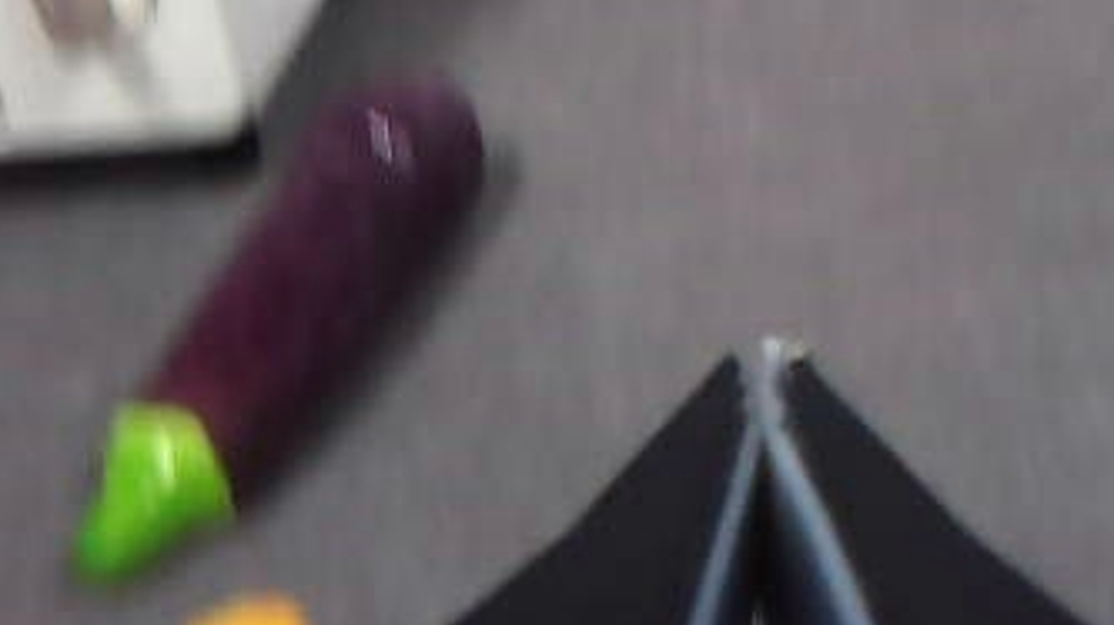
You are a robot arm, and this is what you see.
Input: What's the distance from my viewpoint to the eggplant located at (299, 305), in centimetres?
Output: The camera is 33.9 centimetres from the eggplant located at (299, 305).
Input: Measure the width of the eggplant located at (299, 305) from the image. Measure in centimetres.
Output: Probably around 3.8 centimetres.
